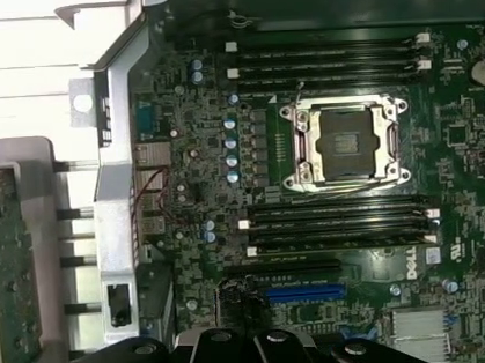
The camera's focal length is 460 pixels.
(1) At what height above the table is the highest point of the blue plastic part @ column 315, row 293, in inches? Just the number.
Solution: 0.7
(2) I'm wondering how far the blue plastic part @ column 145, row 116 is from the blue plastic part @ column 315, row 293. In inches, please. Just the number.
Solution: 7.7
